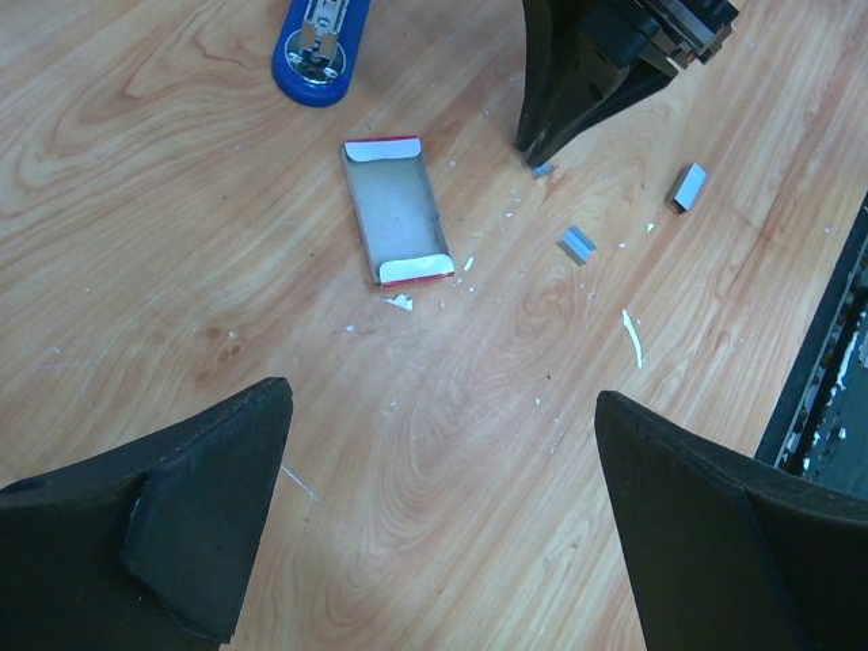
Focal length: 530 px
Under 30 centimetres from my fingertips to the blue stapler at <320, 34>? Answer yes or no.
yes
